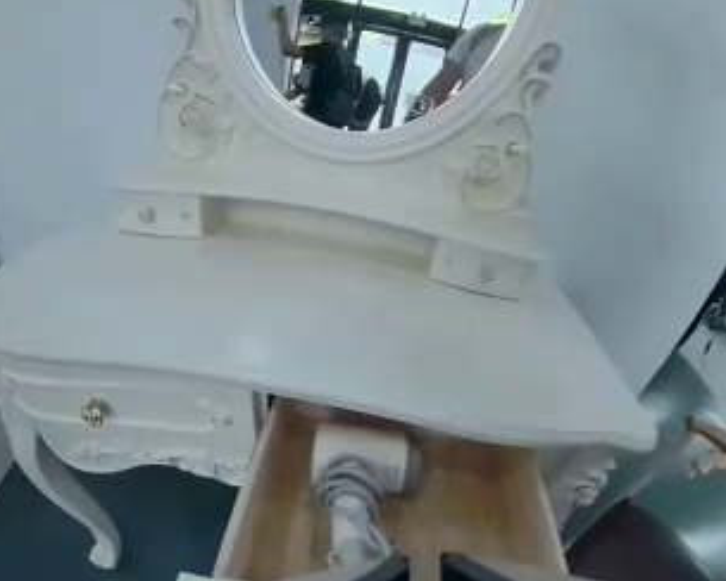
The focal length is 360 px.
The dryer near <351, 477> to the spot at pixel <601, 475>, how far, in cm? My estimate is 36.0 cm.
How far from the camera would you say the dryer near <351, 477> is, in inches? 12.4 in, roughly.
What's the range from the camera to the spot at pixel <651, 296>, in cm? The camera is 70.0 cm from the spot at pixel <651, 296>.
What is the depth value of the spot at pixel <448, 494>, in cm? Approximately 38.5 cm.
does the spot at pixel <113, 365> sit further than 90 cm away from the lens No
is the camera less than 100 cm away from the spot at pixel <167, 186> Yes
